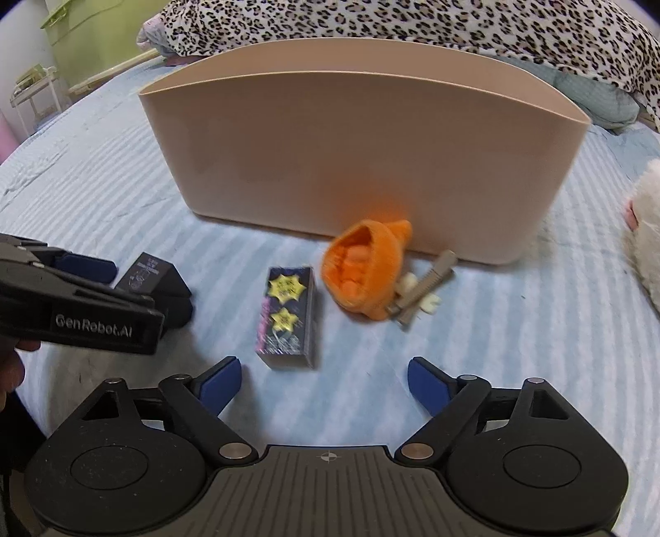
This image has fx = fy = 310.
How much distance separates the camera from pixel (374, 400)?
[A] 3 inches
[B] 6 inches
[B]
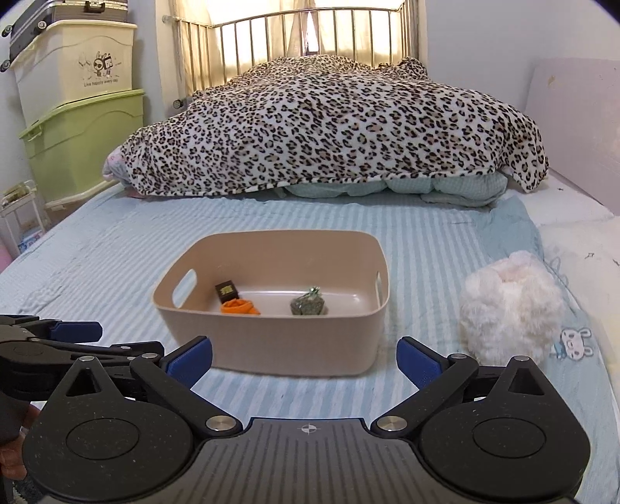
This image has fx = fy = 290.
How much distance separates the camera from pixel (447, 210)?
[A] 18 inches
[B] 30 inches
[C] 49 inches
[B]
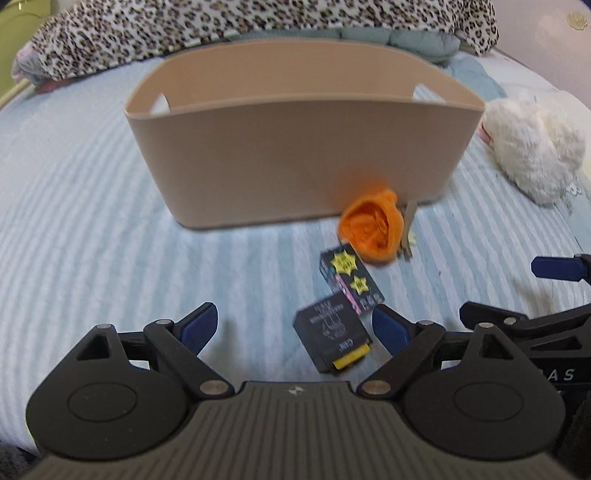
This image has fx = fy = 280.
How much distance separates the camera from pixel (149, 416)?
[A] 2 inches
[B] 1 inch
[A]
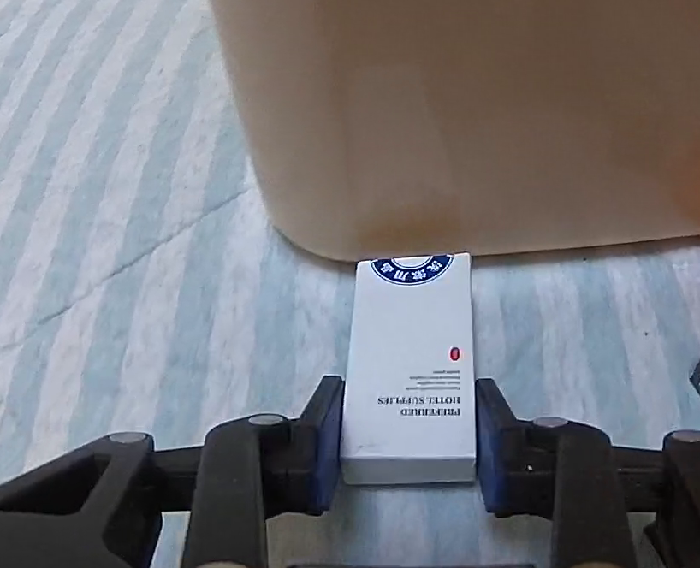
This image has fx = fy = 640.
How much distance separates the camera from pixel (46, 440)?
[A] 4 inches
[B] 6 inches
[B]
